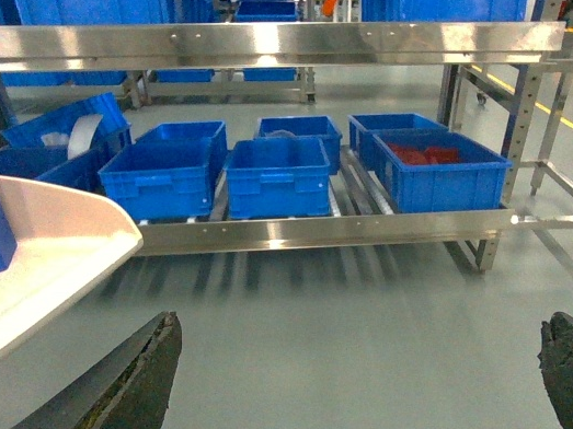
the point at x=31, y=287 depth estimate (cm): 28.3
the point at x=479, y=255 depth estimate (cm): 161.0
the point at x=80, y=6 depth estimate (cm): 106.0
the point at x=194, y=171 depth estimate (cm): 135.8
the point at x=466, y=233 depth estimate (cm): 137.2
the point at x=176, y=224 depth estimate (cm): 132.8
